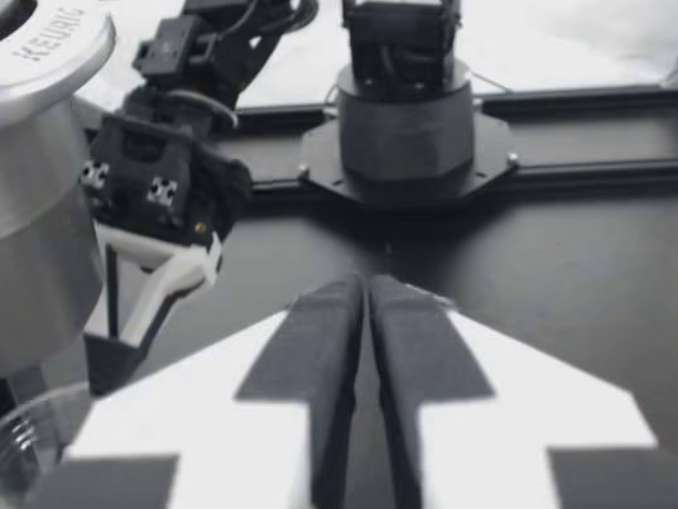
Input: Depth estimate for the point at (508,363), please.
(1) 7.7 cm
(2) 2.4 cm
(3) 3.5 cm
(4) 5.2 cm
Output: (1)
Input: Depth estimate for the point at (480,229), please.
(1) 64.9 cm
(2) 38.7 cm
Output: (1)
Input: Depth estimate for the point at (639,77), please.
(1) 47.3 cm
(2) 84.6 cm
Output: (2)
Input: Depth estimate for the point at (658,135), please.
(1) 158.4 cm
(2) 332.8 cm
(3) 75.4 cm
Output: (3)
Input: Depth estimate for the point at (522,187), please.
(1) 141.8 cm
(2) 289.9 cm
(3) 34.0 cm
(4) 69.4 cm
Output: (4)
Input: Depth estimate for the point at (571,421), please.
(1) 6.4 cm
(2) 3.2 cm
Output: (1)
